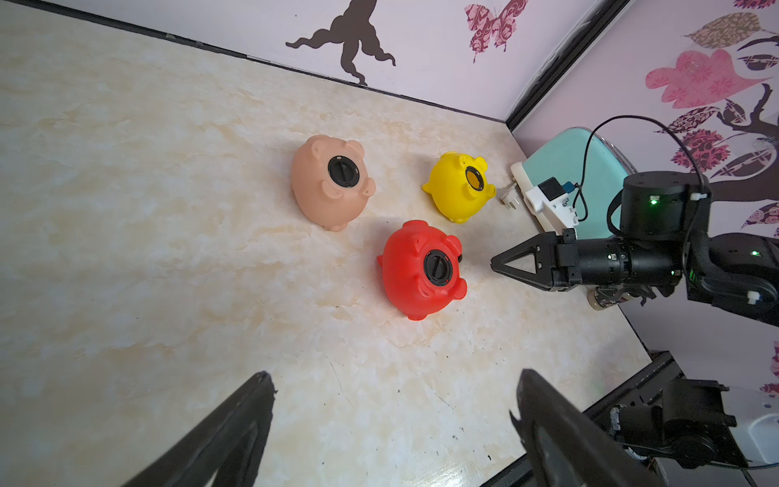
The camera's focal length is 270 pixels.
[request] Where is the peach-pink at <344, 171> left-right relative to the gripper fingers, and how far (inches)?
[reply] 2.4 inches left
